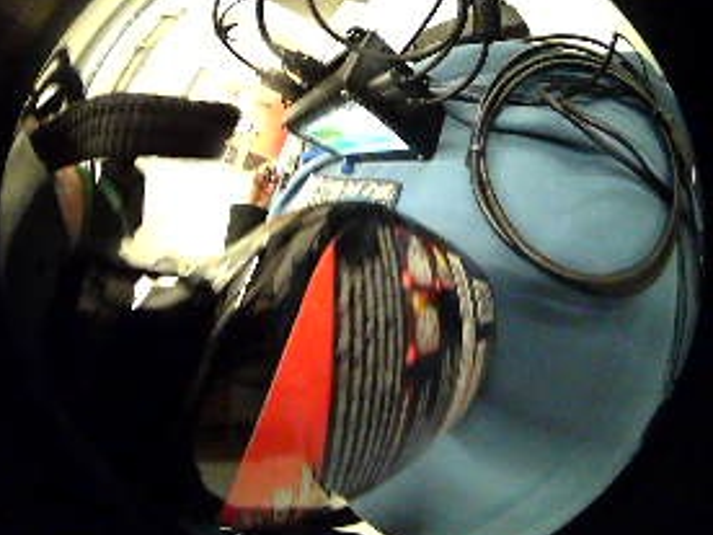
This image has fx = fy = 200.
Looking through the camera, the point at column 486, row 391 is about 10.8 centimetres away.
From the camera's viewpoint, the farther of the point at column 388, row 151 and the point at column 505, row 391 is the point at column 388, row 151.
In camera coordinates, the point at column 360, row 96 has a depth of 11.9 centimetres.
